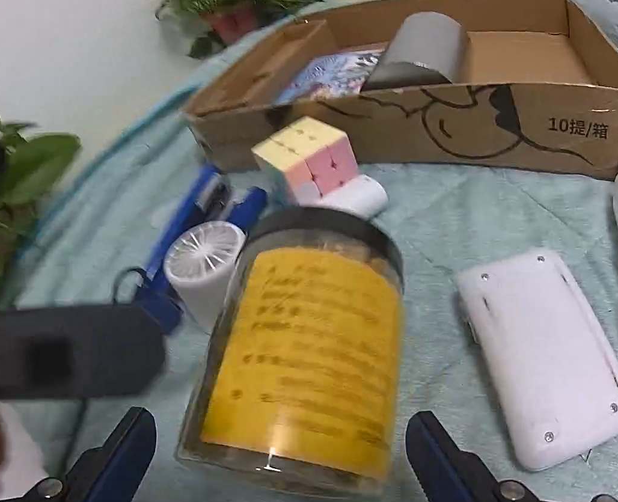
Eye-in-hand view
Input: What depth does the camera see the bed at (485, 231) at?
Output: Approximately 8.7 in.
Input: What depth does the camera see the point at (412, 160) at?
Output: Approximately 11.3 in.
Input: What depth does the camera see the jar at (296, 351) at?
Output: Approximately 4.4 in.
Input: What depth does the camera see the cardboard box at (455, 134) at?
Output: Approximately 9.8 in.
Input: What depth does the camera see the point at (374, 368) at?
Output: Approximately 4.6 in.
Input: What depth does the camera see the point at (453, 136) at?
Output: Approximately 9.9 in.
